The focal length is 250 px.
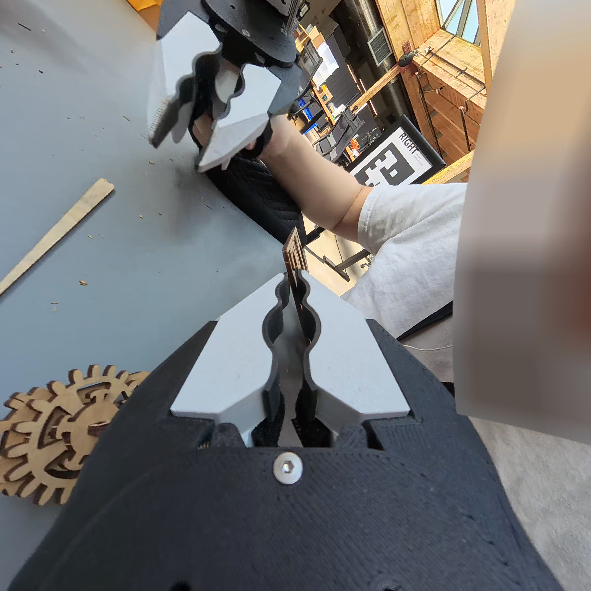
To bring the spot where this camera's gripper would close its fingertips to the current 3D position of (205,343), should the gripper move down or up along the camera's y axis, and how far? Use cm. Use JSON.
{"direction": "down", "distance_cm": 3.1}

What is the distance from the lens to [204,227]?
0.744ft

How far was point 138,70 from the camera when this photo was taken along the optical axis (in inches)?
10.12

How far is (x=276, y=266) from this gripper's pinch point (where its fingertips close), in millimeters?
152

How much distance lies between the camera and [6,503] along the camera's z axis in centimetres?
8.2

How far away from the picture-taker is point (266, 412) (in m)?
0.076

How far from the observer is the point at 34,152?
13.9cm

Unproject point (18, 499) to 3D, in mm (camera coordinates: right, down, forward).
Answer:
(-93, 69, 84)

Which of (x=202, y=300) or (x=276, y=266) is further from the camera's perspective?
(x=276, y=266)

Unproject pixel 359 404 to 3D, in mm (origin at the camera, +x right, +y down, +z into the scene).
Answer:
(17, 29, 66)

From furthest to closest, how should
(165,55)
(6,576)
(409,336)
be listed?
(409,336), (165,55), (6,576)

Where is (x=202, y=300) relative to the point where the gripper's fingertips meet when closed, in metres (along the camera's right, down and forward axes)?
(-0.069, 0.018, 0.033)

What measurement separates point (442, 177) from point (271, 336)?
5.620 m

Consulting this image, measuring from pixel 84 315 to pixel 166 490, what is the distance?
114mm

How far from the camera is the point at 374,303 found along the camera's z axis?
12.78 inches

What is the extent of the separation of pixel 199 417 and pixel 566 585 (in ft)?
0.886

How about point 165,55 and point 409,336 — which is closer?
point 165,55

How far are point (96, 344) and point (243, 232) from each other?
18.8 centimetres

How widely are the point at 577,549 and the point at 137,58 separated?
21.78 inches

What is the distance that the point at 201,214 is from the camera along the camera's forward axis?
23.3 cm

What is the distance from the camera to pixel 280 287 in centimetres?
11.7

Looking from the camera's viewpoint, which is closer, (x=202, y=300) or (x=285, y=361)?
(x=202, y=300)

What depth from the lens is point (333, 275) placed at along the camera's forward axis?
9.121 feet

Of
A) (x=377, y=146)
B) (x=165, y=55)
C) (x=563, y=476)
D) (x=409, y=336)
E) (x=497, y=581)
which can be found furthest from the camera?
(x=377, y=146)

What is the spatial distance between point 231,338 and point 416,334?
25.5cm

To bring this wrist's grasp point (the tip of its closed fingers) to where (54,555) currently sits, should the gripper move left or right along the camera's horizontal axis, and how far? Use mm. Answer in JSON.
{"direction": "left", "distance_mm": 41}

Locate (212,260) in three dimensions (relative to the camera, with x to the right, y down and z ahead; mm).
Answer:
(-72, -31, 216)
